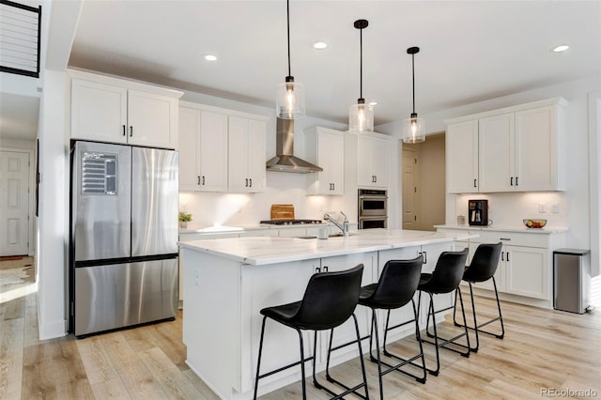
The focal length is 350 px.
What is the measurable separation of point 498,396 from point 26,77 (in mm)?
5442

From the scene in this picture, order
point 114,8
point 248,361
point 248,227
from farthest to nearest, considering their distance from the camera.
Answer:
point 248,227 → point 114,8 → point 248,361

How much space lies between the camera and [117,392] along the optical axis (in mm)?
2301

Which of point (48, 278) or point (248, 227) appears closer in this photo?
point (48, 278)

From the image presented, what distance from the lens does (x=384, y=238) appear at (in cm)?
305

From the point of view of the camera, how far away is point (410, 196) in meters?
7.63

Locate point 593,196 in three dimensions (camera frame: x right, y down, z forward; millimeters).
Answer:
(3571, -40, 4242)

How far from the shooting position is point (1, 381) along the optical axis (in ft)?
7.93

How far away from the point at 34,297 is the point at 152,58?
3499mm

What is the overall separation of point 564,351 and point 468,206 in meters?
2.74

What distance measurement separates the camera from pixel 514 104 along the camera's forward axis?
4.93m

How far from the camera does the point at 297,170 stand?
18.4 ft

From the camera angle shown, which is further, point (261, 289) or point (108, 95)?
point (108, 95)

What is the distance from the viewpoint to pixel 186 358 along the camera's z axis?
2770 millimetres

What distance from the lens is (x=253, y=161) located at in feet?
16.3

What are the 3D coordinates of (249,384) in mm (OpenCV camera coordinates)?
(-315, 1135, 2145)

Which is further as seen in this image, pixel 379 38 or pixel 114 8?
pixel 379 38

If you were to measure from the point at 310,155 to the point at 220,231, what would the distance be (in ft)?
7.61

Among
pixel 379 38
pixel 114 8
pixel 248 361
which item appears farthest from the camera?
pixel 379 38

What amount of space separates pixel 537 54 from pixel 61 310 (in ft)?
17.6

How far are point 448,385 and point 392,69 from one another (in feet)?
10.5

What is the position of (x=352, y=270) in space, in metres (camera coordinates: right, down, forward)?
(0.29, 0.39, 1.93)

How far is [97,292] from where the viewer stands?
3320 millimetres
